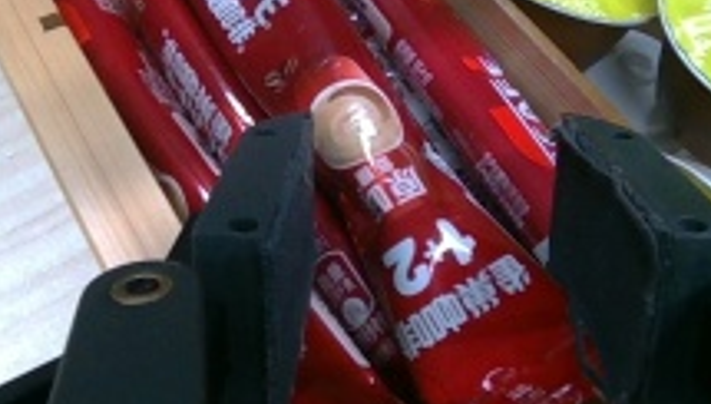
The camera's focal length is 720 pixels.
Any idea how far the surface at (84, 157) is from the surface at (31, 67)? In millimetres, please. A rough figure will do.
Looks like 20 millimeters.
What is the Euclidean distance between the surface at (424, 206) and the surface at (586, 44)? In millimetres, please. A rough figure will do.
I get 57 millimeters.
Work out how far the surface at (381, 269) is from the camera's viewpoint. In millimetres, please. A rough figure will do.
The surface at (381, 269) sits about 102 millimeters away.
Tell me: the surface at (586, 44) or the surface at (176, 210), which is nearer the camera?
The surface at (176, 210), by the look of it.
How far away does the surface at (424, 206) sit from the point where this was shot? In millimetres, please. A rough figure will do.
Maybe 101 millimeters.
How much distance lies between the surface at (176, 210) and the surface at (391, 104), point to point? In millimetres, please. A rough figure will do.
It's about 37 millimeters.
Distance from camera to the surface at (84, 157): does it exceed 53 millimeters? Return a boolean.
true
Camera distance of the surface at (31, 67)? In millimetres, please. A rough figure will do.
The depth is 114 millimeters.
